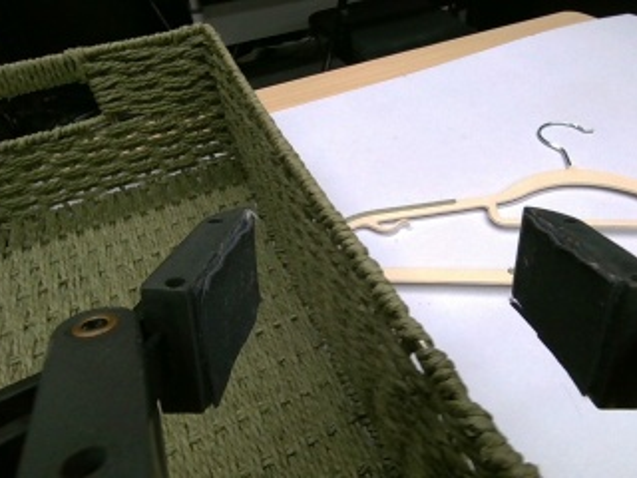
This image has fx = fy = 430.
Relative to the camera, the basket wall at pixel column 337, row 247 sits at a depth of 6.2in.
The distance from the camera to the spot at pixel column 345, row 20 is 48.1in.
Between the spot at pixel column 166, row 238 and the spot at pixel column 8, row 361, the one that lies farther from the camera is the spot at pixel column 166, row 238.
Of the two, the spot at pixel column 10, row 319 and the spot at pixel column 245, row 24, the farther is the spot at pixel column 245, row 24.
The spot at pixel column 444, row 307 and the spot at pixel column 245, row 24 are 65.4in apart.
